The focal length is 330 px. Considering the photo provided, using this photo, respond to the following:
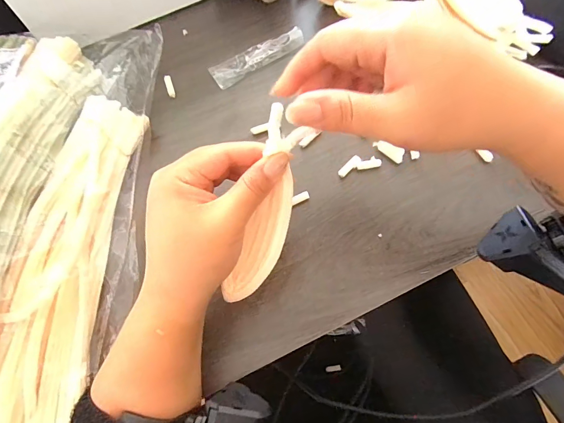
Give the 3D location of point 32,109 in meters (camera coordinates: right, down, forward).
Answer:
(-0.217, -0.088, 0.288)

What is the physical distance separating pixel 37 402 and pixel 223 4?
1.516ft

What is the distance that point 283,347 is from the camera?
0.882ft

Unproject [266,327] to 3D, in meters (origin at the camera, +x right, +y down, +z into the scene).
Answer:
(-0.013, 0.097, 0.276)

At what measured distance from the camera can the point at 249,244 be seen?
24.9 cm

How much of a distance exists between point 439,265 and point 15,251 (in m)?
0.352

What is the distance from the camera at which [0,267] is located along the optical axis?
25.4cm

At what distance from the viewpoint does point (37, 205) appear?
28.4 cm

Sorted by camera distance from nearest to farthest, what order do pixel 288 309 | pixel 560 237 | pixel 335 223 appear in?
pixel 560 237
pixel 288 309
pixel 335 223

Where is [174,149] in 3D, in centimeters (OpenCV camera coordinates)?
(-11.1, -6.4, 34.1)

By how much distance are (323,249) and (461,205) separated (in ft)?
0.436

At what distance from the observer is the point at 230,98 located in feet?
1.220

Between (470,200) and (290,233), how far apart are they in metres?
0.168

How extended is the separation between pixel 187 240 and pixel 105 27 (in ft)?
1.122

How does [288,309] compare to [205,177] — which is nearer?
[205,177]

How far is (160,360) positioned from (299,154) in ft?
0.732

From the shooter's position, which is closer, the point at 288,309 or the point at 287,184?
the point at 287,184

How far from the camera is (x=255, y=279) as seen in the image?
24.5 cm

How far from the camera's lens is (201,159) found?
21.1 cm

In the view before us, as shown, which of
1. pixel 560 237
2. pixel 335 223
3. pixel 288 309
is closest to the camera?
pixel 560 237

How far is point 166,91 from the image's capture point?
37.7 cm

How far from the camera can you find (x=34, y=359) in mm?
256

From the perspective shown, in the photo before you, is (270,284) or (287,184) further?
(270,284)
